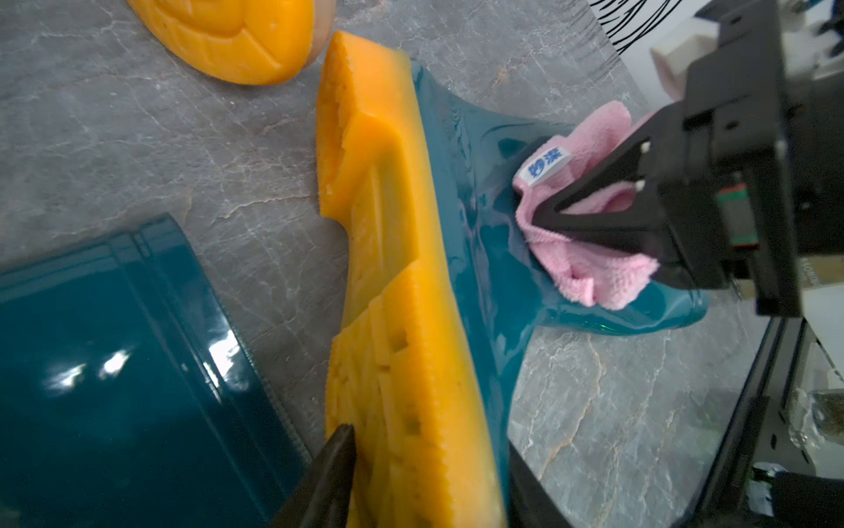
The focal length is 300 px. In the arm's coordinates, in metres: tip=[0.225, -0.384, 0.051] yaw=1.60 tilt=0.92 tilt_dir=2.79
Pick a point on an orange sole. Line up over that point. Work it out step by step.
Orange sole: pixel (387, 256)
Where the gripper would land: (375, 420)
Offset right in the image ≈ -0.018 m, after correcting for the viewing angle (in raw pixels, the point is right of the landing spot)
Offset up in the image ≈ 0.050 m
Image right, in the arm's axes = (cos(yaw), sin(yaw)) = (cos(1.60), sin(1.60)) = (-0.029, 1.000)
Image up, in the arm's axes = (-sin(yaw), cos(yaw)) = (-1.000, -0.029)
Move = offset right × image right + offset up × image up = -0.018 × (-0.029, 1.000) + 0.050 × (-1.000, -0.029) = (-0.049, -0.019) m
New position = tip + move = (0.225, -0.384) + (-0.049, -0.019) = (0.176, -0.403) m
Distance to move = √((-0.049)² + (-0.019)²) = 0.053 m
Lined up to begin with (within 0.02 m)? 0.053 ≥ 0.02, so no
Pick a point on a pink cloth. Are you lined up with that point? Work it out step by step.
Pink cloth: pixel (594, 269)
Where the gripper would land: (375, 420)
Offset right in the image ≈ 0.091 m
Offset up in the image ≈ 0.063 m
Image right, in the arm's axes = (cos(yaw), sin(yaw)) = (cos(1.60), sin(1.60)) = (-0.029, 1.000)
Image up, in the arm's axes = (-sin(yaw), cos(yaw)) = (-1.000, -0.029)
Move = offset right × image right + offset up × image up = 0.091 × (-0.029, 1.000) + 0.063 × (-1.000, -0.029) = (-0.066, 0.089) m
New position = tip + move = (0.225, -0.384) + (-0.066, 0.089) = (0.159, -0.295) m
Distance to move = √((-0.066)² + 0.089²) = 0.111 m
Lined up (within 0.02 m)? 0.111 ≥ 0.02, so no
